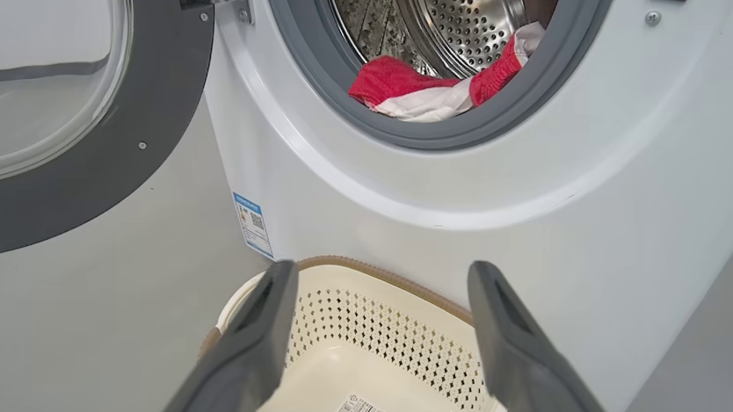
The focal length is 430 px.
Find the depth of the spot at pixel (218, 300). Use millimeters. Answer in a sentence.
From the viewpoint of this photo, the spot at pixel (218, 300) is 689 mm away.

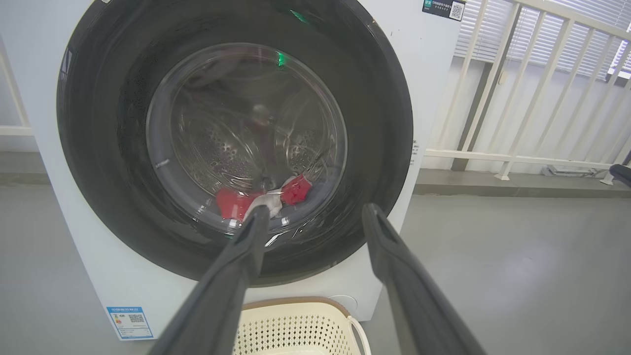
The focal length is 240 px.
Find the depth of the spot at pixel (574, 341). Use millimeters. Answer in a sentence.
From the viewpoint of this photo, the spot at pixel (574, 341) is 638 mm away.

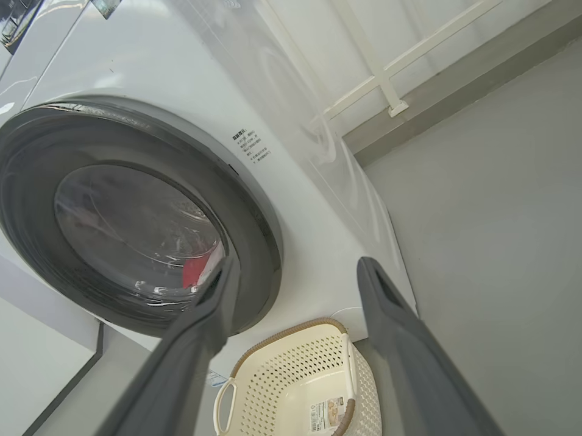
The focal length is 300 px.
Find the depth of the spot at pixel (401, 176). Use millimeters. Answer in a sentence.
From the viewpoint of this photo, the spot at pixel (401, 176) is 1040 mm away.

